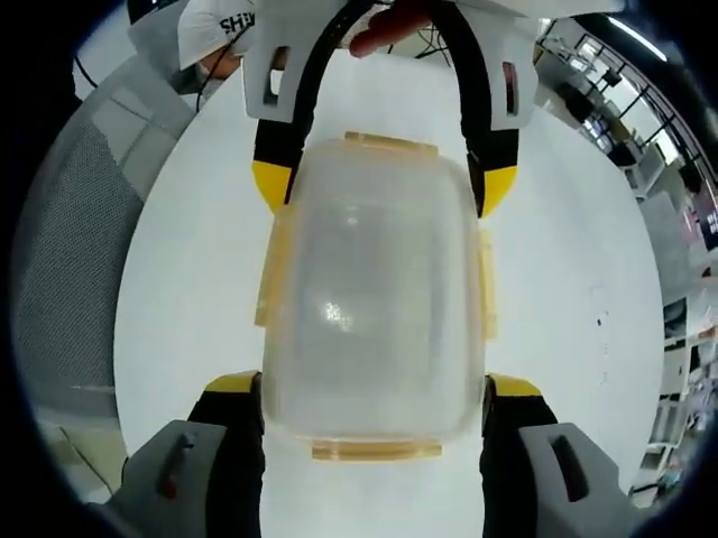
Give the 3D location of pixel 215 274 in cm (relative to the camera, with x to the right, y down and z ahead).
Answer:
(-12.8, 0.1, 17.0)

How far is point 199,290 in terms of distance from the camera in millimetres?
164

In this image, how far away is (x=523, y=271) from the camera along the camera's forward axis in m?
0.207

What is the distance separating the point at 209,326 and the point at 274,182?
5.21 inches

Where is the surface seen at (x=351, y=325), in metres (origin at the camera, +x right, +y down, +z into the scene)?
(-0.013, 0.039, 0.174)

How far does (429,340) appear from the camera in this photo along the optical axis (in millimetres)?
171

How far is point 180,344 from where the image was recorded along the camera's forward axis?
5.84 inches

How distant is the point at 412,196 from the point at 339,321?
0.127 metres

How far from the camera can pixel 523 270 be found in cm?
20.8

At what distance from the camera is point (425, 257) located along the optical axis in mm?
196

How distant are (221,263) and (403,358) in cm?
16.5

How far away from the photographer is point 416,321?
6.97 inches

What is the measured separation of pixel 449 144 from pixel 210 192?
0.272 metres

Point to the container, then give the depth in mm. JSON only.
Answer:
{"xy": [370, 319], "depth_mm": 176}

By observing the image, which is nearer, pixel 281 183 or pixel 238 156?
pixel 281 183

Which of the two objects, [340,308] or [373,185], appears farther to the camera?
[373,185]

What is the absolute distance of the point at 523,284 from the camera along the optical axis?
0.203 metres
